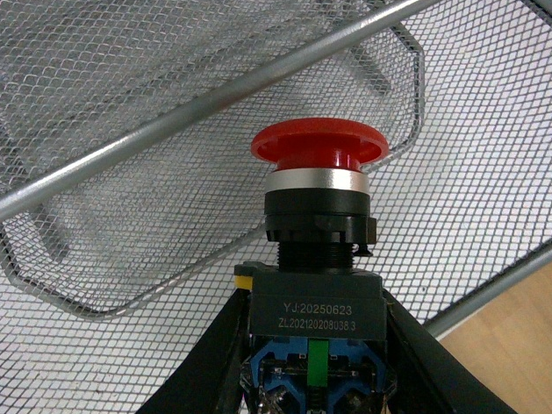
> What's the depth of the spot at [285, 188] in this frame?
8.3 cm.
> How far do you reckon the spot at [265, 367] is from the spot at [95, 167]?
6.4 cm.
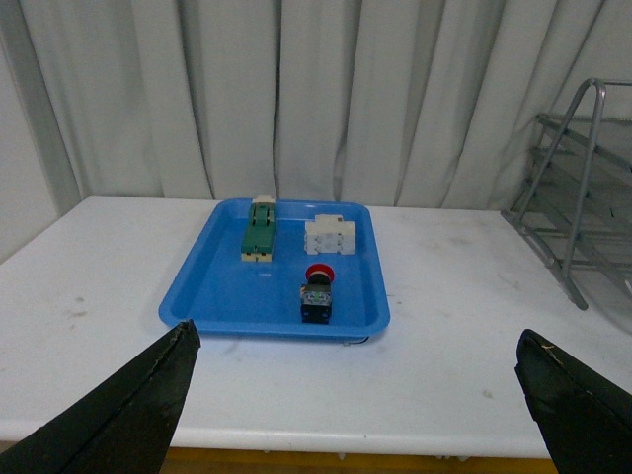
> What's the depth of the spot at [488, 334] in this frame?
47.0 cm.
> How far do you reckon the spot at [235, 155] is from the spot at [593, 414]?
67.4 cm.
